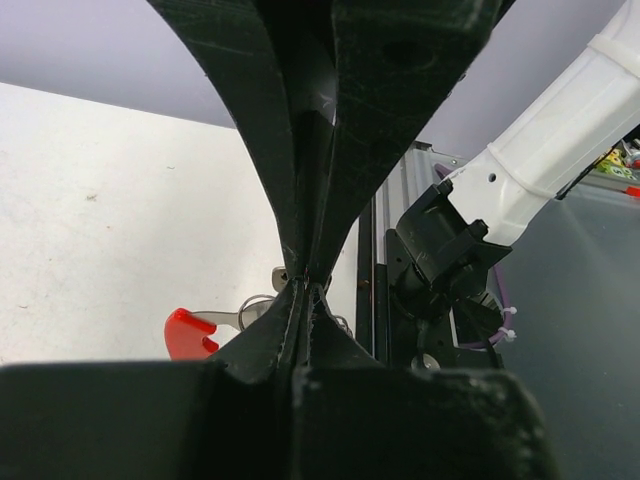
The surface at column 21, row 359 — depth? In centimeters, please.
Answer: 32.8 centimeters
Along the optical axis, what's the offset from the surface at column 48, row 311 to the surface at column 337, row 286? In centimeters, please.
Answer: 7.9 centimeters
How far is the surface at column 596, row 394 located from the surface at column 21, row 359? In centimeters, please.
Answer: 55.5 centimeters
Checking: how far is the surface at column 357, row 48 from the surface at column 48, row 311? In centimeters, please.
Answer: 40.1 centimeters
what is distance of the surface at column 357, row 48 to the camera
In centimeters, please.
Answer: 6.2 centimeters
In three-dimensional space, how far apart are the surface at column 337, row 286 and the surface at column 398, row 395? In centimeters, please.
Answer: 40.7 centimeters
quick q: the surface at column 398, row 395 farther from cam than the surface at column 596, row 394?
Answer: No
